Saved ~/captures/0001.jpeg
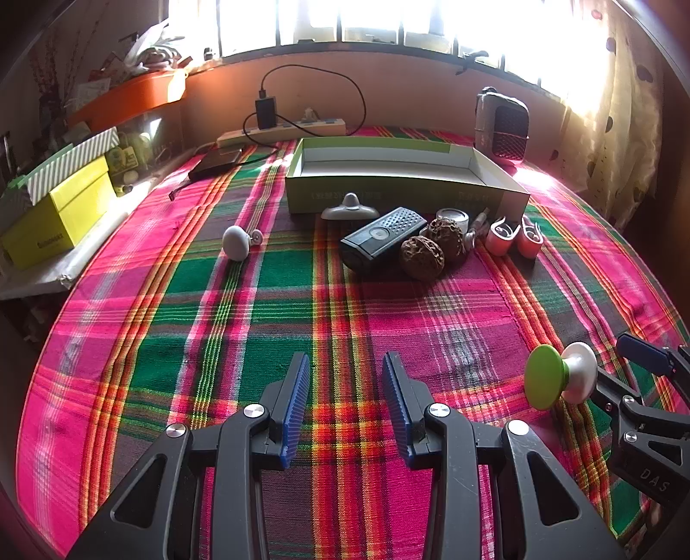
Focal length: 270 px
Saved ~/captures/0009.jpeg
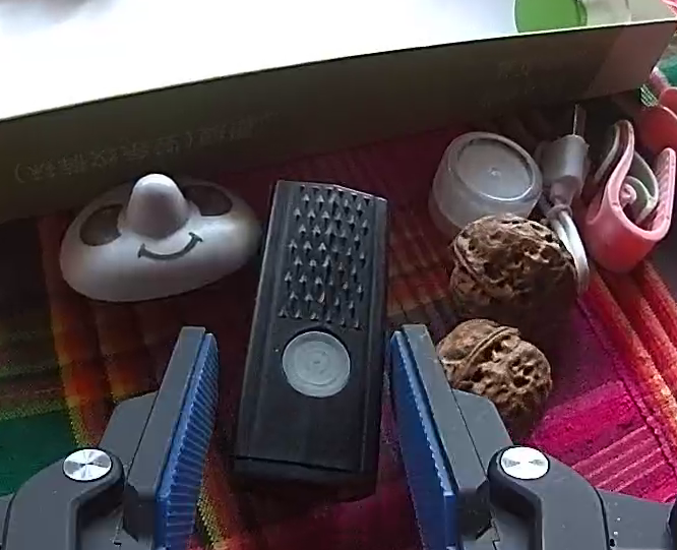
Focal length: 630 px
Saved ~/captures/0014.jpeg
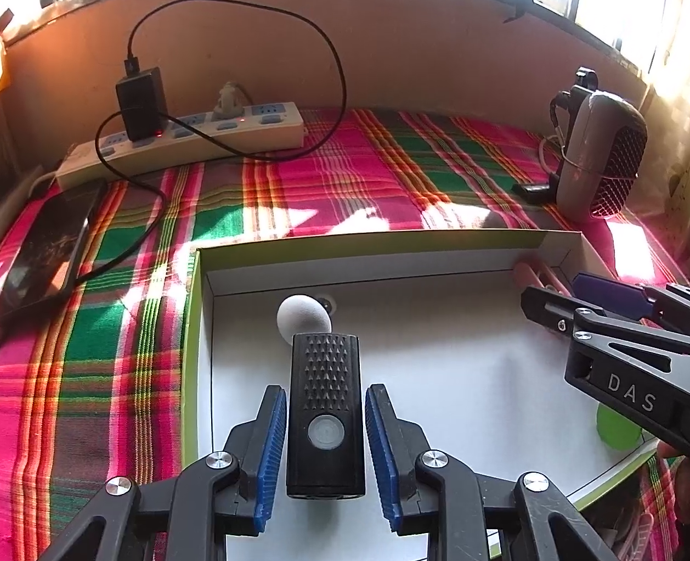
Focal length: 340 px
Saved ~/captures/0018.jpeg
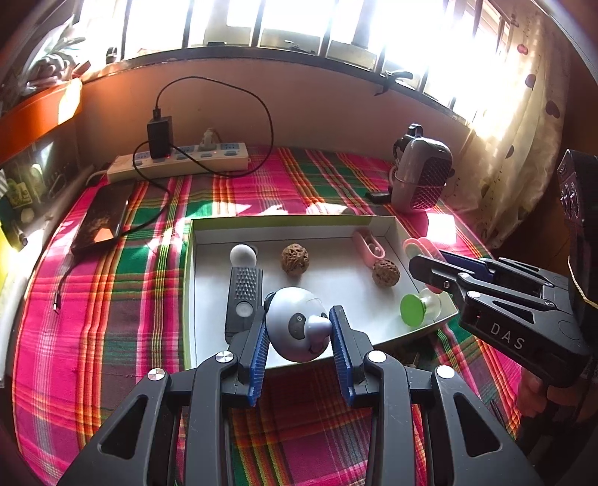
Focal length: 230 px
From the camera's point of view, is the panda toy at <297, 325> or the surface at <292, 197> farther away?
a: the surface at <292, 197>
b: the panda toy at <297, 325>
a: the surface at <292, 197>
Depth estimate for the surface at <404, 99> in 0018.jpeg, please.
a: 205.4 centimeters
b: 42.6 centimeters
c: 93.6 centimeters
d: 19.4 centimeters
b: 42.6 centimeters
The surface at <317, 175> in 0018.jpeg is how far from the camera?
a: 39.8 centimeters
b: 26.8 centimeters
a: 39.8 centimeters
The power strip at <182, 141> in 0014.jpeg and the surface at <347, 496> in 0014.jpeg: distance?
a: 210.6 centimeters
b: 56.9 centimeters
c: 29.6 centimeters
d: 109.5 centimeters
c: 29.6 centimeters
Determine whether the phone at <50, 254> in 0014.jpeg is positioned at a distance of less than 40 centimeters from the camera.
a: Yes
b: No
a: Yes
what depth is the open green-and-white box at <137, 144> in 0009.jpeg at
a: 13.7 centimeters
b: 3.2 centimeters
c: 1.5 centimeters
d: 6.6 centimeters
a: 13.7 centimeters
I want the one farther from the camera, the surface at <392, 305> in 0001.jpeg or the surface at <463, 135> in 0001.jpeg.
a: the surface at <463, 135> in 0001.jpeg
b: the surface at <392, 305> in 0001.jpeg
a: the surface at <463, 135> in 0001.jpeg
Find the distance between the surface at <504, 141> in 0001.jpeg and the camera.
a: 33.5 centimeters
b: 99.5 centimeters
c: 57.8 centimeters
a: 33.5 centimeters
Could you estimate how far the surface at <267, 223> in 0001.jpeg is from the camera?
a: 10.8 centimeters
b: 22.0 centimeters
b: 22.0 centimeters
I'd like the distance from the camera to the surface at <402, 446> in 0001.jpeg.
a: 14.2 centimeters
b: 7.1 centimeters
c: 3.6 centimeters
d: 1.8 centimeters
b: 7.1 centimeters
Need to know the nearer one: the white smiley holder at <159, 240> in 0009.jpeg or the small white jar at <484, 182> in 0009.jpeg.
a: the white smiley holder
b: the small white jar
a: the white smiley holder
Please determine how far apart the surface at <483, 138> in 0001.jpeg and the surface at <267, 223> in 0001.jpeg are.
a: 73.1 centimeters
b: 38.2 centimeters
b: 38.2 centimeters
